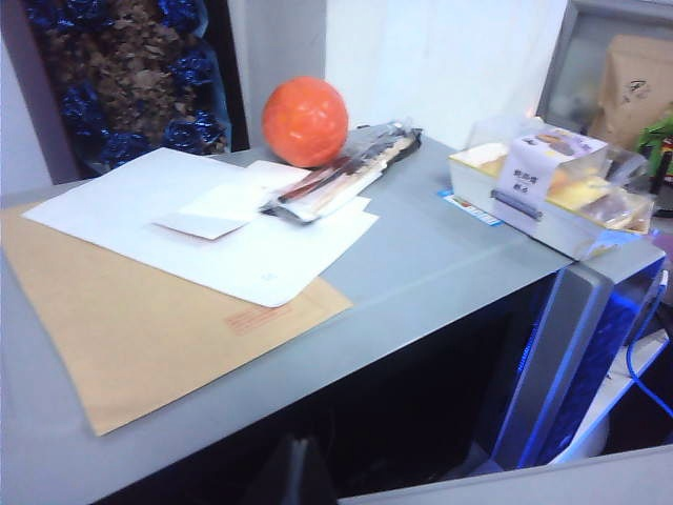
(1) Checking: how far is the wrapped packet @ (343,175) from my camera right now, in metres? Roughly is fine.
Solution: About 0.40 metres.
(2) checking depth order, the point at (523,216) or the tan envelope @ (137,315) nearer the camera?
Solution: The closer one is the tan envelope @ (137,315).
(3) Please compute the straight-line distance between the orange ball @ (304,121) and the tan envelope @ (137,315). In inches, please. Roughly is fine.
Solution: ~8 inches
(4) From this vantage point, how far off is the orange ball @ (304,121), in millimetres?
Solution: I'd estimate 383 millimetres.
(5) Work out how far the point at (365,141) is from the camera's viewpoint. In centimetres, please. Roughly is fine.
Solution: It's roughly 46 centimetres from the lens.
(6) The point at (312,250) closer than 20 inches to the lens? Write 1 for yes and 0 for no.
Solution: 1
